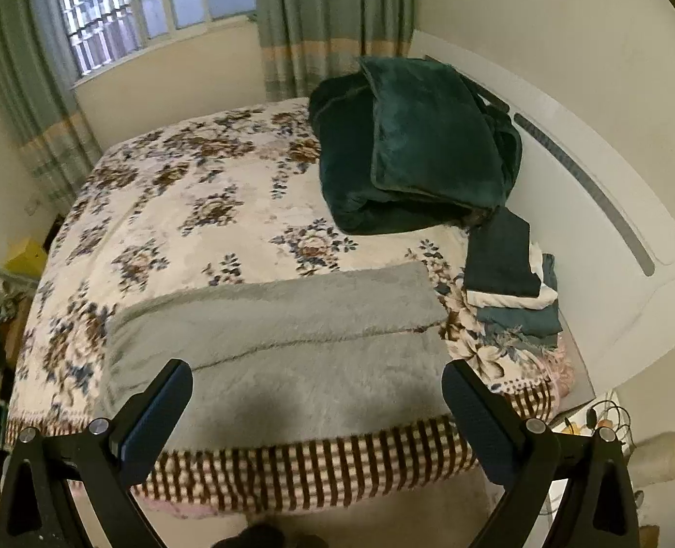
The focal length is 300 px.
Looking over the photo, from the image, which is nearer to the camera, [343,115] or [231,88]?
[343,115]

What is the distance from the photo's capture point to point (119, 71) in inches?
43.00

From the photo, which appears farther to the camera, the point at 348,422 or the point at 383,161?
the point at 383,161

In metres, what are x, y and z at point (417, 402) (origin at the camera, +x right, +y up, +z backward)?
(0.173, -0.270, -0.573)

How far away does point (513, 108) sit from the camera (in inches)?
31.93

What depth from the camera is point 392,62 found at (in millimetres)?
804

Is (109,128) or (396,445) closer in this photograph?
(396,445)

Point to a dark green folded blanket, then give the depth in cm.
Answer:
[412, 145], 68.2 cm

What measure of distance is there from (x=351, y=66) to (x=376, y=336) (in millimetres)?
1556

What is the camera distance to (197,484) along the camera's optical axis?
1.463 feet

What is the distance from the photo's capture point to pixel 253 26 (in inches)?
46.27

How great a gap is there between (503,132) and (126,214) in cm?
136.2

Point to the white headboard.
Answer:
(610, 198)

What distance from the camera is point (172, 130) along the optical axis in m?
1.275

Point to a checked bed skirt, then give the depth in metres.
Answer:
[320,465], 0.496 metres

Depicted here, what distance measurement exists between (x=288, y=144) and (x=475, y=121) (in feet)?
2.390

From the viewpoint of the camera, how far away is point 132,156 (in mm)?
1160

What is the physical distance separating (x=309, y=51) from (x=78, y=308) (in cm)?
165.7

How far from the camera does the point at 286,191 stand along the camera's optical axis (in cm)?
96.0

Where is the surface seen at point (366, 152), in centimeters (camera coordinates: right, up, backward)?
(7.9, 32.3, -74.6)
